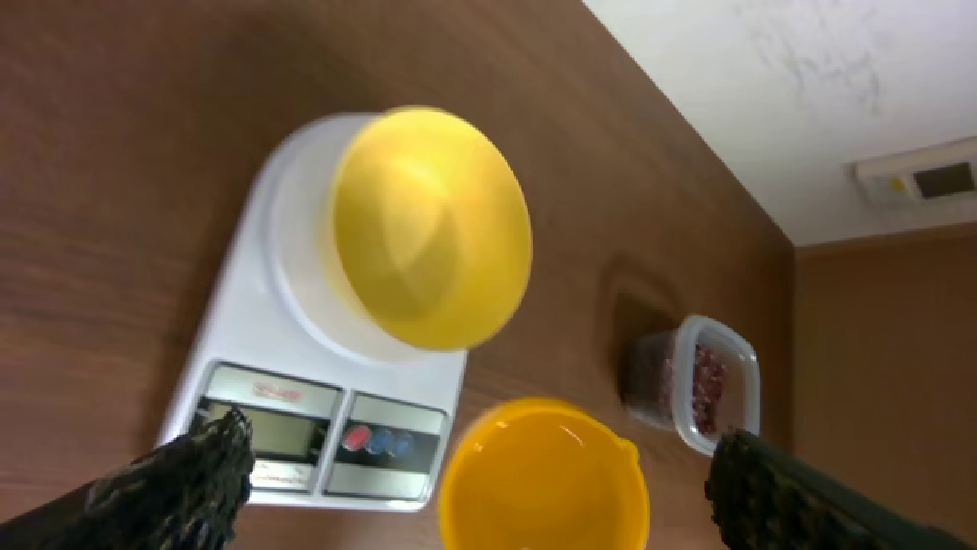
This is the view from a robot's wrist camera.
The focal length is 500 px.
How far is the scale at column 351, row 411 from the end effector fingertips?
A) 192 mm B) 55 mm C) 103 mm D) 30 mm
A)

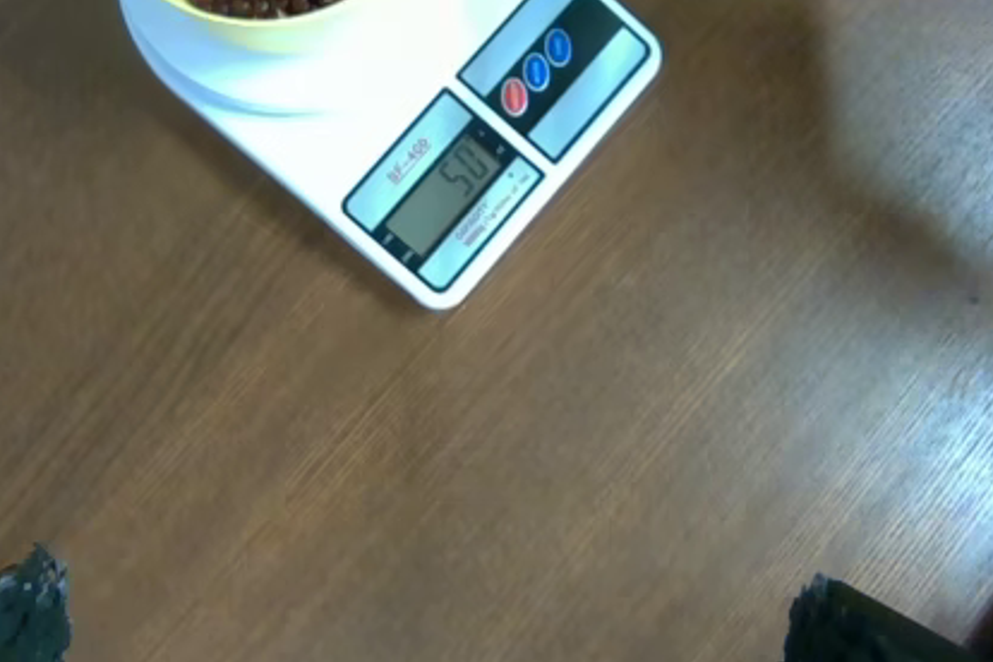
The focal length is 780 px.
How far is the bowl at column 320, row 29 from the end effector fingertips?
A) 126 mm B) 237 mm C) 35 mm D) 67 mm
B)

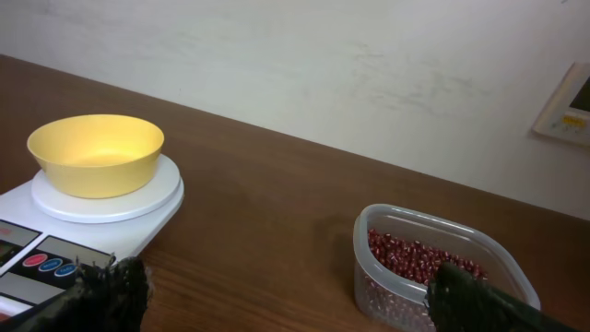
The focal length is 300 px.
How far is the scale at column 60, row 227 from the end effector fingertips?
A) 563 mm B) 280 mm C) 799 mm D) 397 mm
B)

